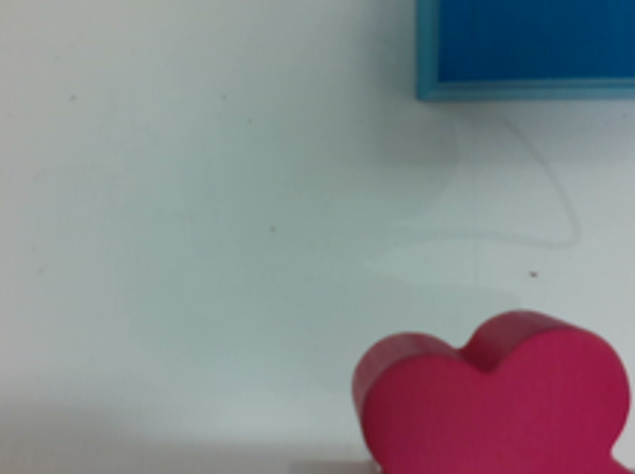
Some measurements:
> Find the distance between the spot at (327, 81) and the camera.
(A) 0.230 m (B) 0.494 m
(A) 0.230 m
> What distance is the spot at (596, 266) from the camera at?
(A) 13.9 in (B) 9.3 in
(B) 9.3 in
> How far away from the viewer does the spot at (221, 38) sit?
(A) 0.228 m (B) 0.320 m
(A) 0.228 m
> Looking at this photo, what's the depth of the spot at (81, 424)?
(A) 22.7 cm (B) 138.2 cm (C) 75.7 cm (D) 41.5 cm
(A) 22.7 cm
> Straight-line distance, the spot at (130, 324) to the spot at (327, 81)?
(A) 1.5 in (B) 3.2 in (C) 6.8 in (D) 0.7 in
(B) 3.2 in
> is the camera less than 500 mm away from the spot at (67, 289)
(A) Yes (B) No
(A) Yes
